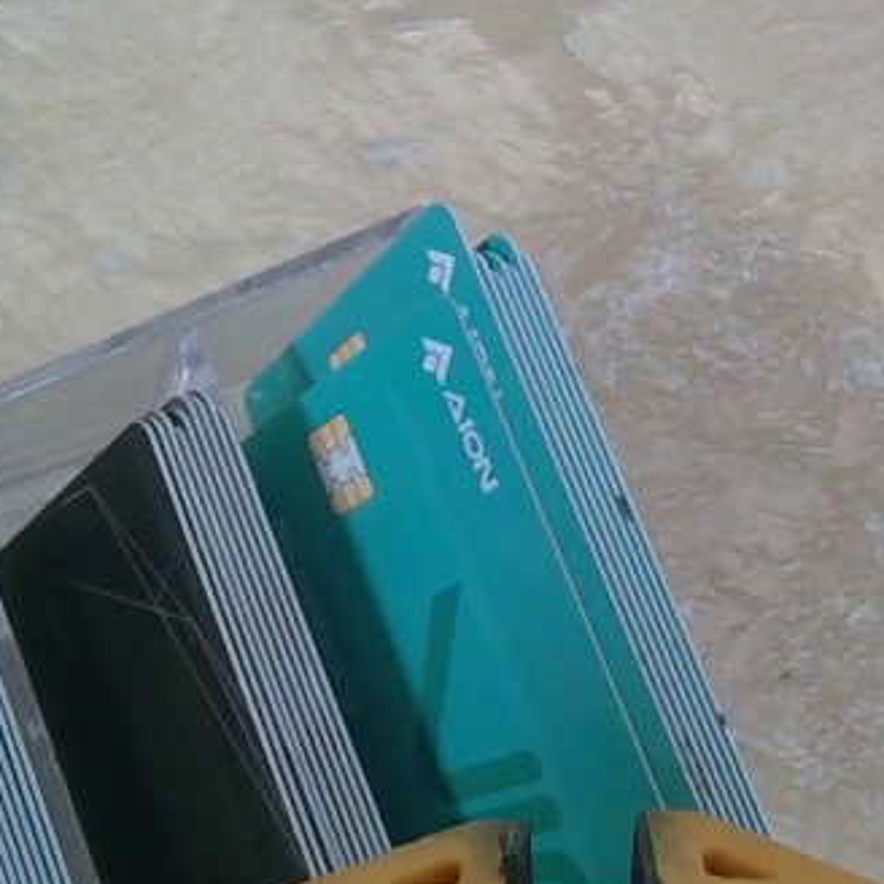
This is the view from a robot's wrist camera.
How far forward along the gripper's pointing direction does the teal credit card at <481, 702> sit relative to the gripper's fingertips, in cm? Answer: roughly 2.8 cm
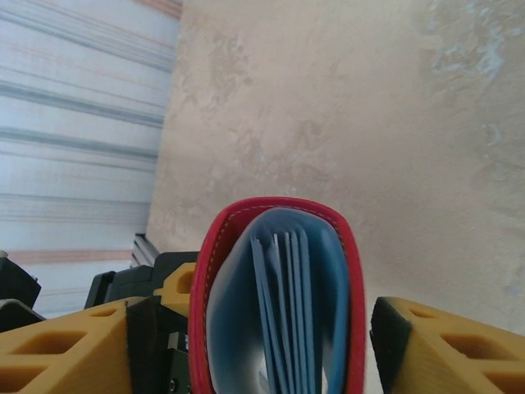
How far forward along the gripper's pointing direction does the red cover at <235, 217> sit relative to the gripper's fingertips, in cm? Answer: roughly 2.8 cm
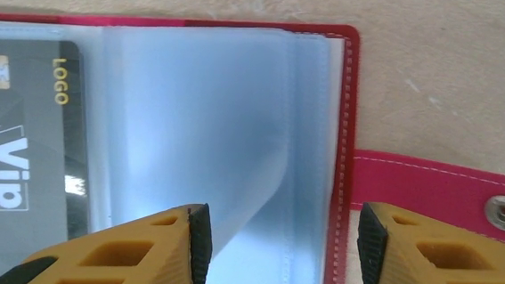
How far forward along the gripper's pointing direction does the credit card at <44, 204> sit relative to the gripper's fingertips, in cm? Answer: roughly 2.1 cm
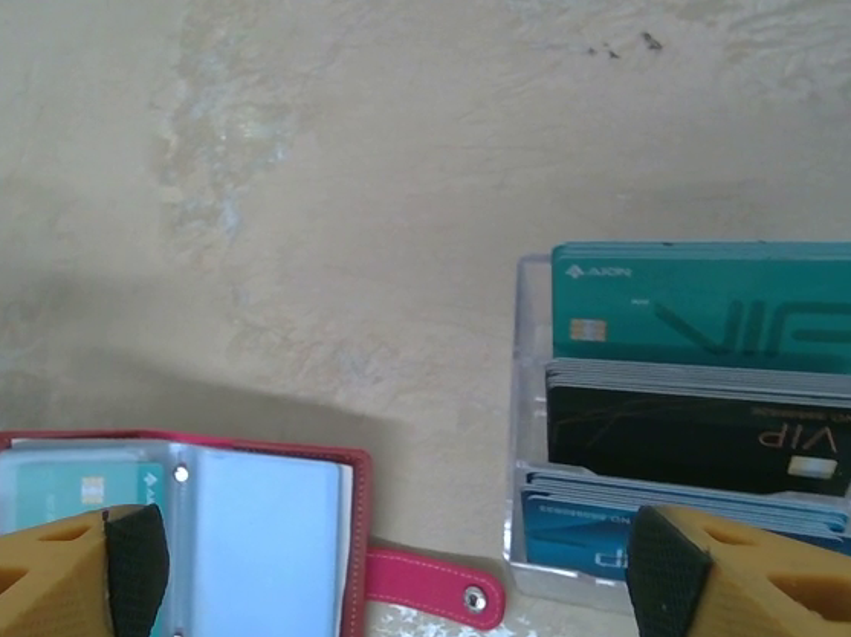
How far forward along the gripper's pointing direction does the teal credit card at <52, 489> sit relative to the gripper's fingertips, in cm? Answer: roughly 10.8 cm
